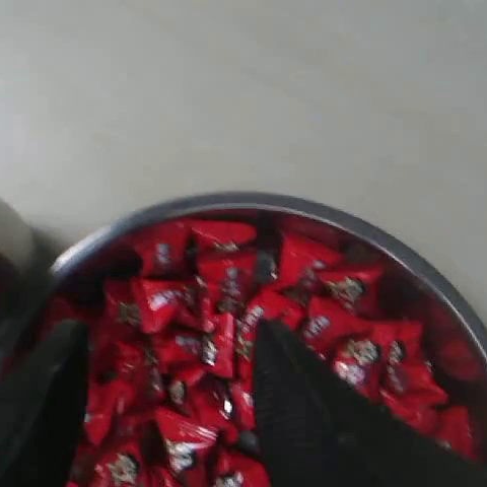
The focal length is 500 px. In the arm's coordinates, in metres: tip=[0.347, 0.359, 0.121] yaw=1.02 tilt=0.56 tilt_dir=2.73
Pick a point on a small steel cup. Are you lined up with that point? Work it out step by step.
Small steel cup: pixel (4, 233)
Where the gripper would land: (189, 338)
Gap right in the image ≈ -0.074 m
Gap up in the image ≈ 0.042 m
Image right, in the arm's axes = (cos(yaw), sin(yaw)) = (cos(1.02), sin(1.02)) = (0.523, 0.852)
Image up, in the arm's axes = (-sin(yaw), cos(yaw)) = (-0.852, 0.523)
Move = gap right × image right + gap up × image up = -0.074 × (0.523, 0.852) + 0.042 × (-0.852, 0.523) = (-0.074, -0.041) m
New position = tip + move = (0.347, 0.359) + (-0.074, -0.041) = (0.273, 0.318) m
Length of the move = √((-0.074)² + (-0.041)²) = 0.085 m
Lined up (within 0.02 m)? 0.085 ≥ 0.02, so no
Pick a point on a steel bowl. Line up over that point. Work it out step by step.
Steel bowl: pixel (257, 199)
Where the gripper would land: (189, 338)
Gap right in the image ≈ 0.031 m
Gap up in the image ≈ 0.062 m
Image right, in the arm's axes = (cos(yaw), sin(yaw)) = (cos(1.02), sin(1.02)) = (0.523, 0.852)
Image up, in the arm's axes = (-sin(yaw), cos(yaw)) = (-0.852, 0.523)
Move = gap right × image right + gap up × image up = 0.031 × (0.523, 0.852) + 0.062 × (-0.852, 0.523) = (-0.037, 0.059) m
New position = tip + move = (0.347, 0.359) + (-0.037, 0.059) = (0.310, 0.418) m
Length of the move = √((-0.037)² + 0.059²) = 0.070 m
Lined up before moving (within 0.02 m)? 0.070 ≥ 0.02, so no
